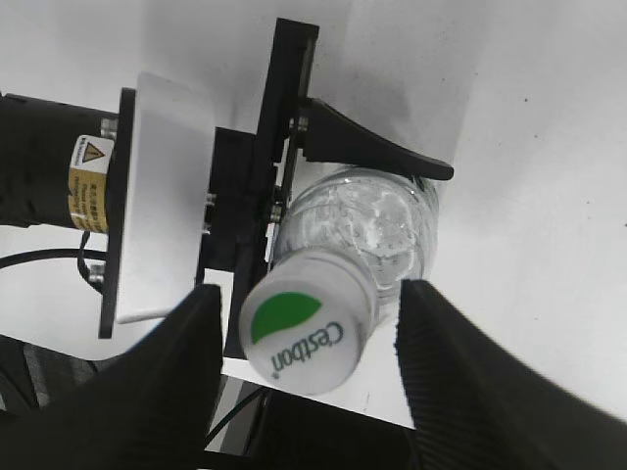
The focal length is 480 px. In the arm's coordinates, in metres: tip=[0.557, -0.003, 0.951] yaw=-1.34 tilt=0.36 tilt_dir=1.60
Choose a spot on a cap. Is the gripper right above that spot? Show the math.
Cap: at (305, 328)
Where the gripper would land: (313, 314)
Gap right in the picture ≈ -0.002 m
Gap up in the picture ≈ -0.005 m
Picture right, in the arm's axes = (cos(yaw), sin(yaw)) = (cos(-1.34), sin(-1.34)) = (0.229, -0.973)
Picture up, in the arm's axes = (-sin(yaw), cos(yaw)) = (0.973, 0.229)
Move = gap right × picture right + gap up × picture up = -0.002 × (0.229, -0.973) + (-0.005) × (0.973, 0.229) = (-0.005, 0.001) m
New position = tip + move = (0.557, -0.003) + (-0.005, 0.001) = (0.552, -0.002) m
Distance to move = √((-0.005)² + 0.001²) = 0.005 m
Lined up (within 0.02 m)? 0.005 < 0.02, so yes
